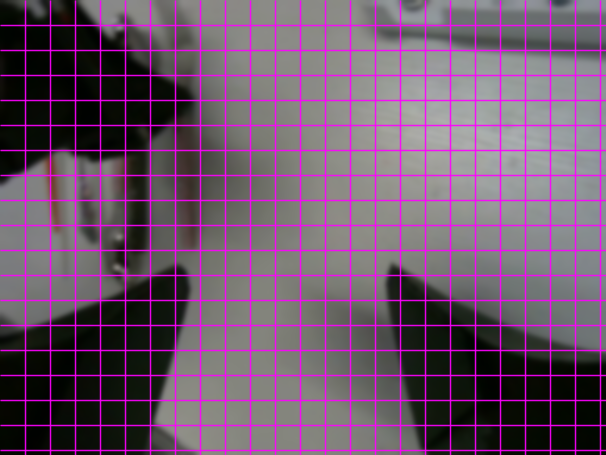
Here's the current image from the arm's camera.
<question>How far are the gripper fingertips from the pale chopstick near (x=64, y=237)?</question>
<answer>37.6 centimeters</answer>
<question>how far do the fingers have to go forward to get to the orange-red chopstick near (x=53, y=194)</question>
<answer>21.5 centimeters</answer>
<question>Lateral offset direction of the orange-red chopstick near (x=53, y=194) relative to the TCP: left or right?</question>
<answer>left</answer>
